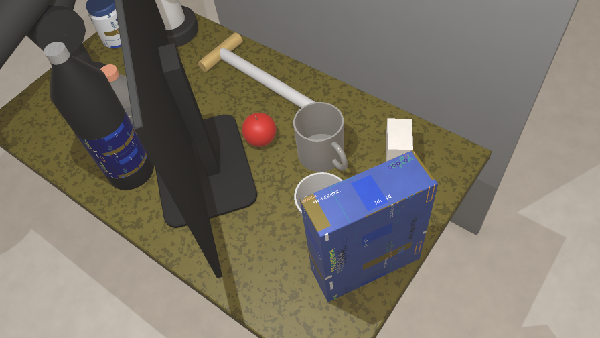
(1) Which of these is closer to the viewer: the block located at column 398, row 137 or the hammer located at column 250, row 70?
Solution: The block is in front.
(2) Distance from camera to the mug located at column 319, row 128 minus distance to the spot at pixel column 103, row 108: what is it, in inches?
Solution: 7 inches more distance.
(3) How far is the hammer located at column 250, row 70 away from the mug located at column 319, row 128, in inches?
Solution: Estimated: 8 inches.
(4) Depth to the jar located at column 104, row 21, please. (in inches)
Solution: About 45 inches from the camera.
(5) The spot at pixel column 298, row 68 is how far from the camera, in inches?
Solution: Somewhere near 44 inches.
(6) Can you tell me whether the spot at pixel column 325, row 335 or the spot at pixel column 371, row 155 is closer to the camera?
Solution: Closer: the spot at pixel column 325, row 335
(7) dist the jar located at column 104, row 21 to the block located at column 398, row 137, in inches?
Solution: My estimate is 27 inches.
